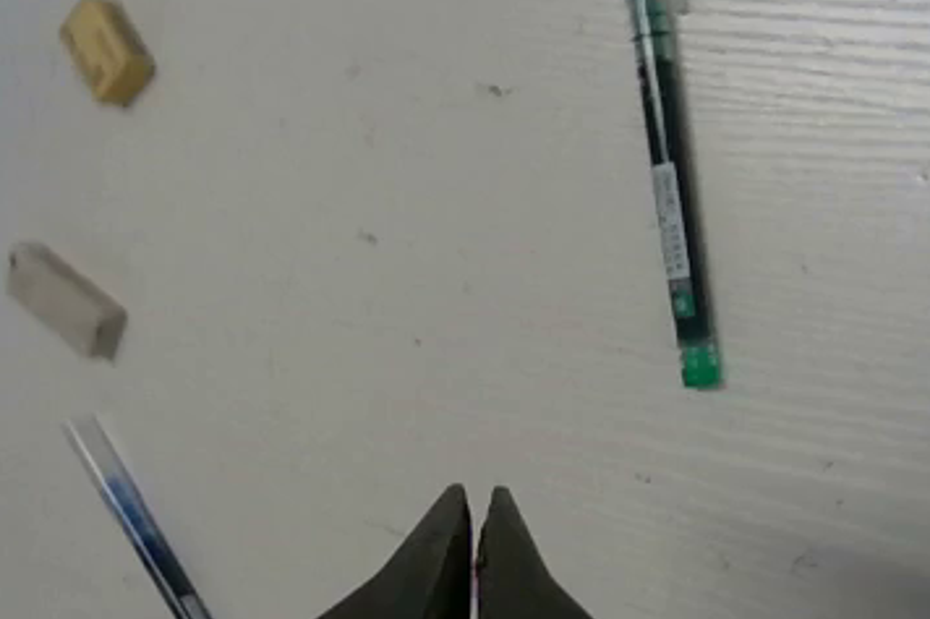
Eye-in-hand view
(1) How far must the fingertips go to be at the beige eraser near (x=105, y=45) in centimetres?
Solution: 28.1 cm
